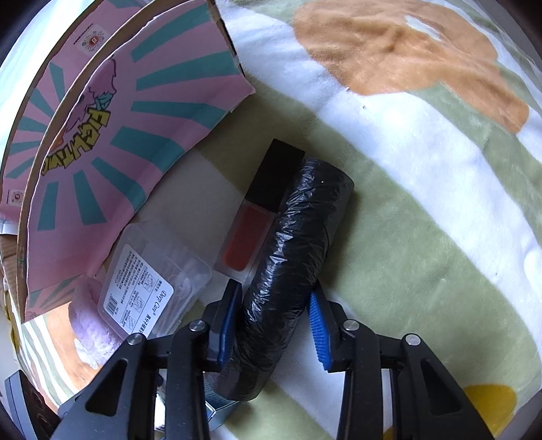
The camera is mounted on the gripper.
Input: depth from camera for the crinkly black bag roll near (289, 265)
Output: About 9.7 cm.
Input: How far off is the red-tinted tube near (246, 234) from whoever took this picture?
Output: About 11.6 cm.
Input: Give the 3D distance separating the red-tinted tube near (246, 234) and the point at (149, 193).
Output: About 8.6 cm.
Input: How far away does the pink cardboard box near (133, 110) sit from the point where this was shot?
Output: About 7.8 cm.
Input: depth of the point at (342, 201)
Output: About 10.4 cm.
